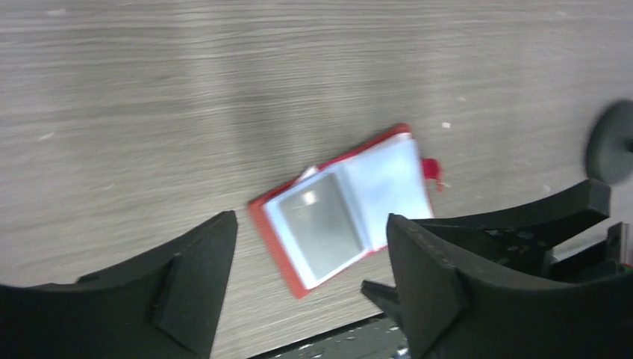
1. Compare the depth of the surface at 160,86 and the holder @ 388,179; which is closer to the camera? Answer in JSON.
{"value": "surface at 160,86"}
2. the grey card @ 319,224 further than 6 inches from cam
Answer in JSON.
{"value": true}
3. For the surface at 486,155 and the surface at 428,40, whose distance to the camera is larger? Answer in JSON.
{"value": "surface at 486,155"}
4. Estimate the camera's range to the surface at 540,185. [inches] Answer in JSON.
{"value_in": 15.1}
5. Which object lies further away from the lens, the surface at 20,236 or the surface at 535,84? Answer in JSON.
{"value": "surface at 535,84"}
6. Compute the depth of the surface at 137,248 in camera coordinates. [inches] Answer in JSON.
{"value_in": 9.3}
7. Determine the distance from the grey card @ 319,224 to the holder @ 388,179. [inches] Answer in JSON.
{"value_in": 2.9}
